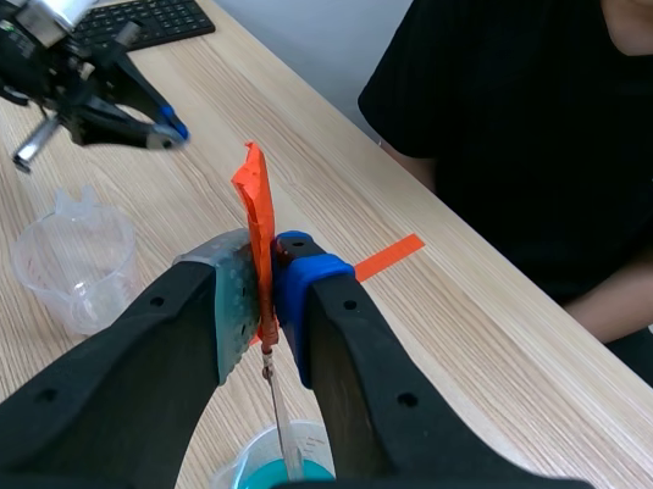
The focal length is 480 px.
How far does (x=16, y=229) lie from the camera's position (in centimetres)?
48.8

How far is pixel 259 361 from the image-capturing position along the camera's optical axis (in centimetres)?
42.8

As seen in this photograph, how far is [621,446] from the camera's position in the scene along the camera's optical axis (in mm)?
414

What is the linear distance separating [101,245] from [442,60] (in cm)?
42.0

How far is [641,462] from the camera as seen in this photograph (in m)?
0.41

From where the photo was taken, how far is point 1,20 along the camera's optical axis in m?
0.33

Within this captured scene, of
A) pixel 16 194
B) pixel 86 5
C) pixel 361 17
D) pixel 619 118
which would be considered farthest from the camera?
pixel 361 17

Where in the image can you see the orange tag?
[250, 198]

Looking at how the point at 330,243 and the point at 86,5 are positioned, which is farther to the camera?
the point at 330,243

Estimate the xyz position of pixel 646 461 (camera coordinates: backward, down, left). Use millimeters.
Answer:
(-408, 184, -270)

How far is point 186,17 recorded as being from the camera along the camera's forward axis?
0.75 m

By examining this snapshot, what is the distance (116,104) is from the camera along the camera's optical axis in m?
0.39

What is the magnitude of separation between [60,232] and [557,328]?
0.48 m

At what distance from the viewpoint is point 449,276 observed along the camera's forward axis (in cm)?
50.8

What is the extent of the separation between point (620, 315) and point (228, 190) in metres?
0.53

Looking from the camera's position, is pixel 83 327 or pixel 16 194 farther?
pixel 16 194

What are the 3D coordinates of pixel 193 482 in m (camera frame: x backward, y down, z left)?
(-0.363, 0.182, 0.102)

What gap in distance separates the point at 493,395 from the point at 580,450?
0.08 m
